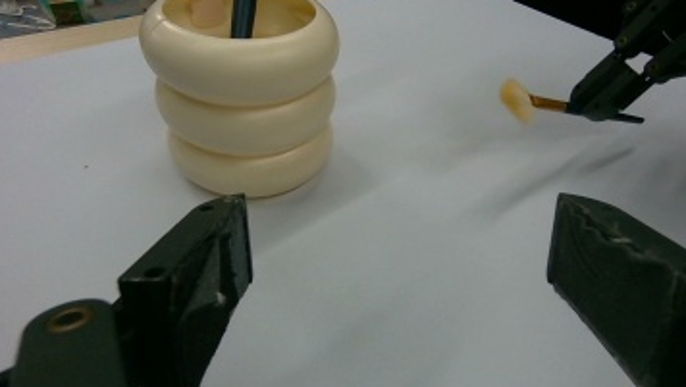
The nearer to the camera, of the point at column 322, row 43 and the point at column 401, row 45, is the point at column 322, row 43.
From where the picture was taken, the point at column 372, row 74 is about 38.4 cm away.
A string stretched from the point at column 401, row 45 to the point at column 405, row 228 would measure 25.6 cm.
